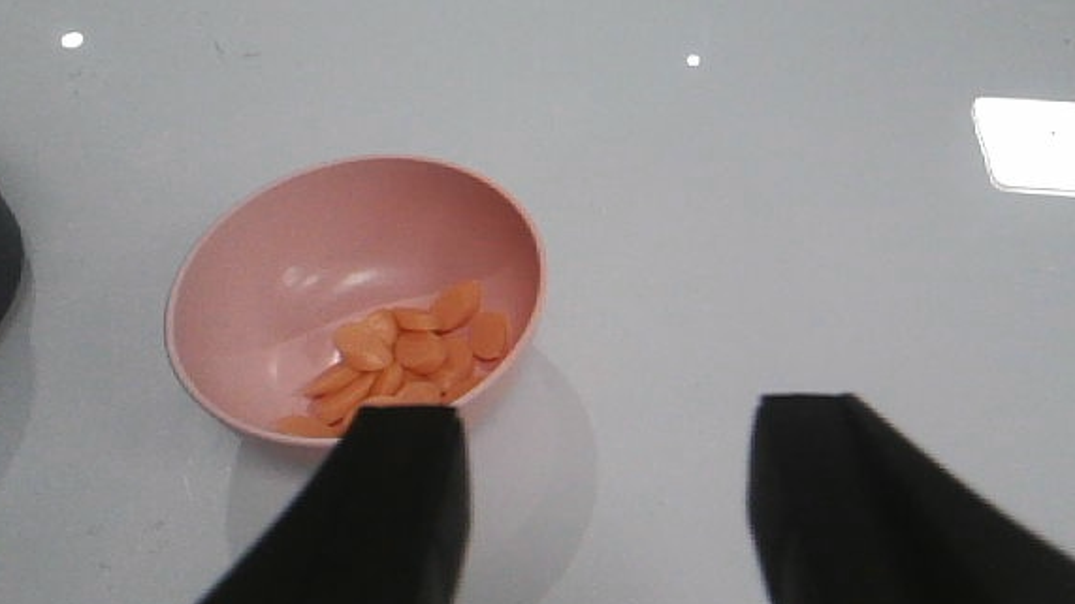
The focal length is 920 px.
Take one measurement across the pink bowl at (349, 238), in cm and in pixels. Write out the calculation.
Physical size ≈ 13.5 cm
Edge pixels: (165, 340), (542, 256)
Apparent size = √((542 - 165)² + (340 - 256)²) = 386 px
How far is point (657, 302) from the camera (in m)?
0.406
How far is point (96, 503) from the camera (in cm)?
34.0
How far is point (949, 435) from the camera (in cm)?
36.3
